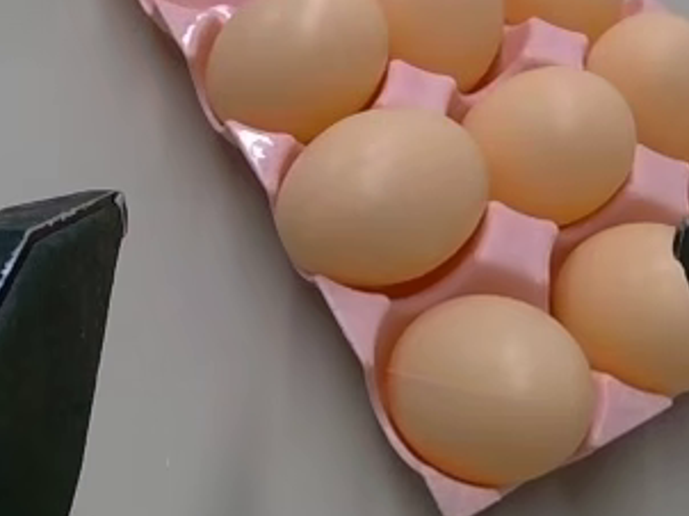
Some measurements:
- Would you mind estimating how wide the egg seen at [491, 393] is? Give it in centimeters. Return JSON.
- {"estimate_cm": 4.0}
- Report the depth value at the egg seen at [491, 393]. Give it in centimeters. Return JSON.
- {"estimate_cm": 17.5}
